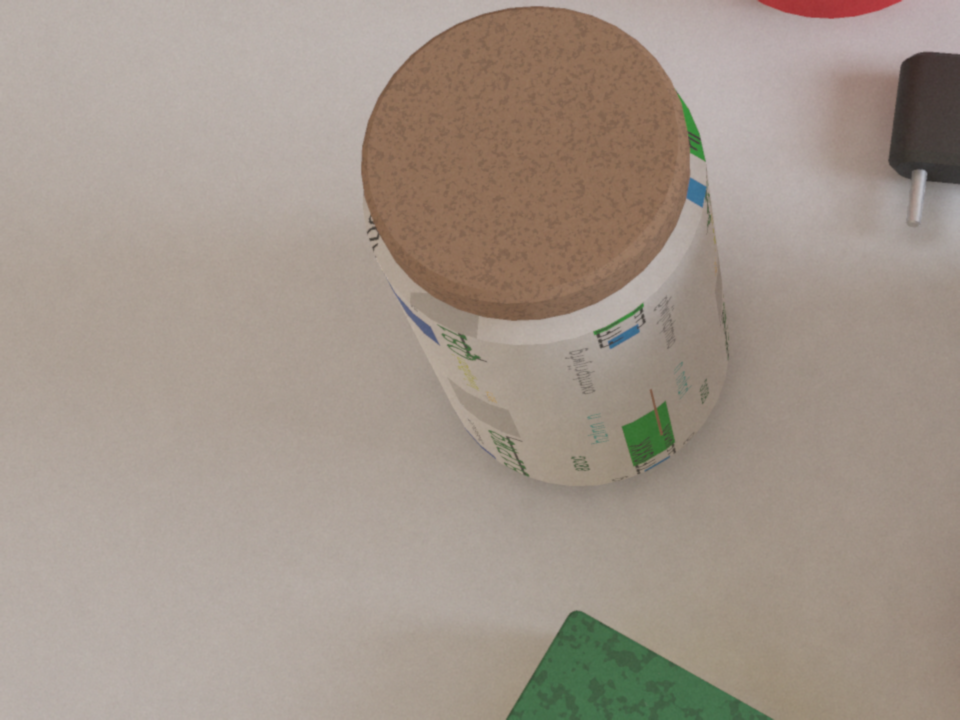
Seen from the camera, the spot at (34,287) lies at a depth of 66.2 cm.
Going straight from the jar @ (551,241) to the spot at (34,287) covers 23.8 cm.
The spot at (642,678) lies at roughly 55.1 cm from the camera.
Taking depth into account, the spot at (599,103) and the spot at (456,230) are 4.6 cm apart.
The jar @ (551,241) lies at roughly 48.4 cm from the camera.
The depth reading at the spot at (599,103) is 49.5 cm.
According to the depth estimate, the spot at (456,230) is 48.9 cm from the camera.
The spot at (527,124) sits 49.6 cm from the camera.
